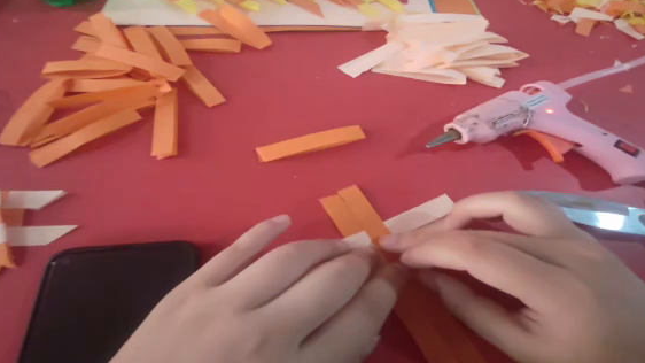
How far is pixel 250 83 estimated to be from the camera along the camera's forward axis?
0.262 metres

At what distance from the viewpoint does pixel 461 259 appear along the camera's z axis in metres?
0.173

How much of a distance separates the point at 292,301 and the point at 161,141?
0.155m

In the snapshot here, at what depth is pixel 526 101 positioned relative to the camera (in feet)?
0.795

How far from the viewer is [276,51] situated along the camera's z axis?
273mm

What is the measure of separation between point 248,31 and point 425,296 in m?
0.273

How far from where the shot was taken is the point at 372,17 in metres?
0.286

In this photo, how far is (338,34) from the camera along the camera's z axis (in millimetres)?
283

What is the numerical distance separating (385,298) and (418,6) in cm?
31.4

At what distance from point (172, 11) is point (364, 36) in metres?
0.170

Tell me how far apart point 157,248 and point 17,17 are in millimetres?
296

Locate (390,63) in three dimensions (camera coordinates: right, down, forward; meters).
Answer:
(0.054, -0.126, 0.268)

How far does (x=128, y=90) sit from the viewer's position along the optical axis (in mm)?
241

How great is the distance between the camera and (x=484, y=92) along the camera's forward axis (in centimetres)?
27.3

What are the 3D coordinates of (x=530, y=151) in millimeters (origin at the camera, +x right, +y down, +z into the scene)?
(147, -30, 257)

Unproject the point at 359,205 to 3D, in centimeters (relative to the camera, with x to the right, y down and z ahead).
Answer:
(2.3, 1.7, 23.3)

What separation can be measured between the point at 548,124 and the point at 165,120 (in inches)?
10.31

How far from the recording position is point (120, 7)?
0.278 metres

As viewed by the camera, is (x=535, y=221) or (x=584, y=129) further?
(x=584, y=129)

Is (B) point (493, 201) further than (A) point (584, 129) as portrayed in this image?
No
